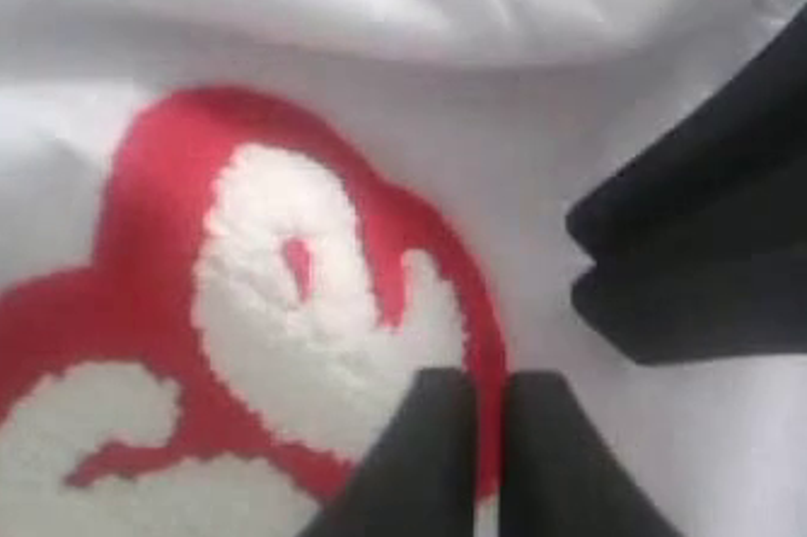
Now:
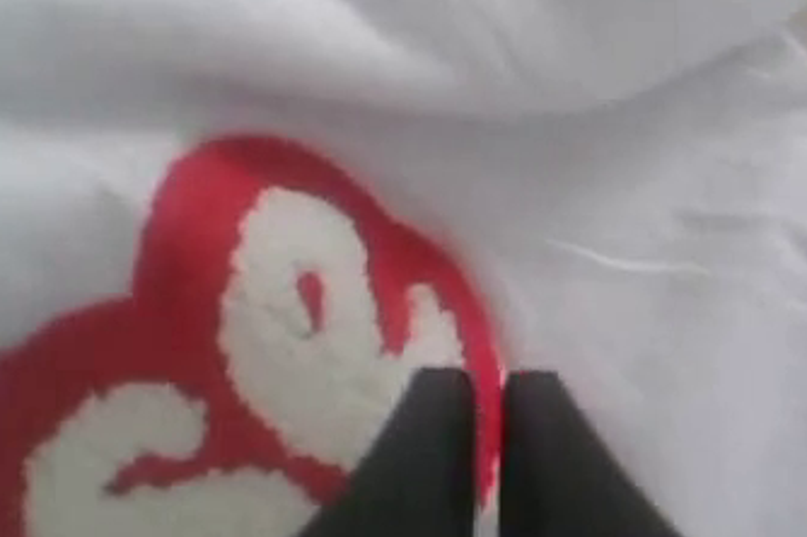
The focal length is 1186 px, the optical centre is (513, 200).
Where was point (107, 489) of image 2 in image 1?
[66, 482]
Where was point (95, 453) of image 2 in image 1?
[52, 441]
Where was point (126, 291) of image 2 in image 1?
[86, 259]
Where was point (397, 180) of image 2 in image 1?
[389, 136]
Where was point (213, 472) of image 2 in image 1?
[188, 461]
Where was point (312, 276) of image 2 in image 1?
[297, 242]
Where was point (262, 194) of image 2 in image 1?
[238, 151]
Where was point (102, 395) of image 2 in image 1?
[60, 376]
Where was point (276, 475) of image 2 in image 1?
[259, 463]
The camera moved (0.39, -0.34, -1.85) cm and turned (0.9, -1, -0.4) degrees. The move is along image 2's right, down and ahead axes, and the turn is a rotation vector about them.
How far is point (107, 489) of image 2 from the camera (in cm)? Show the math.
In image 1: (66, 482)
Lens distortion: small
Corrected for the turn = (66, 482) rotated by (-0.9, 1, 0.4) degrees = (86, 497)
Parallax in x = 86 - 107 = -21 px
Pixels from centre = 86 - 513 = -427 px
Depth = (focal length * move right - pixels from centre * move ahead) / parallax = (1186 * 0.39 - (-427) * (-1.85)) / (-21) = (462.54 - 789.95) / (-21) = -327.41 / (-21) = 15.6 cm
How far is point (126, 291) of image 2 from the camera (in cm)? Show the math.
In image 1: (86, 259)
Lens distortion: small
Corrected for the turn = (86, 259) rotated by (-0.9, 1, 0.4) degrees = (108, 274)
Parallax in x = 108 - 126 = -18 px
Pixels from centre = 108 - 513 = -405 px
Depth = (focal length * move right - pixels from centre * move ahead) / parallax = (1186 * 0.39 - (-405) * (-1.85)) / (-18) = (462.54 - 749.25) / (-18) = -286.71 / (-18) = 15.9 cm
